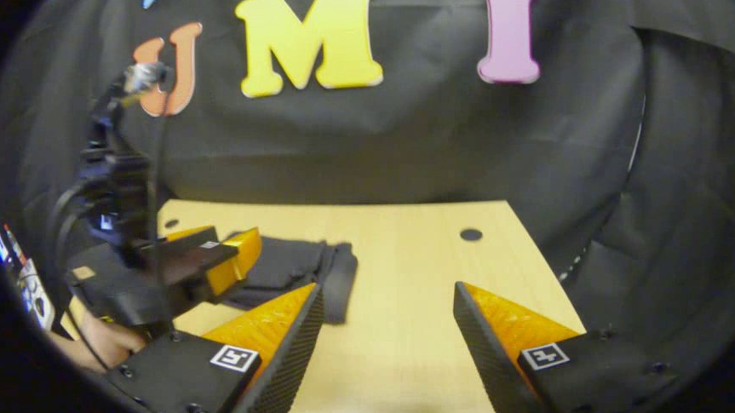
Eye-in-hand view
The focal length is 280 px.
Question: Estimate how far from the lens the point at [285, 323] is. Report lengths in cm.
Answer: 11.2 centimeters

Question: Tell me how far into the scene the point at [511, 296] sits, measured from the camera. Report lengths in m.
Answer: 0.428 meters

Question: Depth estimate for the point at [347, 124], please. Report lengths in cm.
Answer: 62.5 centimeters

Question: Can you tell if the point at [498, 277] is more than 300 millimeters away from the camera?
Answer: Yes

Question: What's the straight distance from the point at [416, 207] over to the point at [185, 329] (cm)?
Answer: 65.2 centimeters

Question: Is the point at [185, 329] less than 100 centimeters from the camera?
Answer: Yes

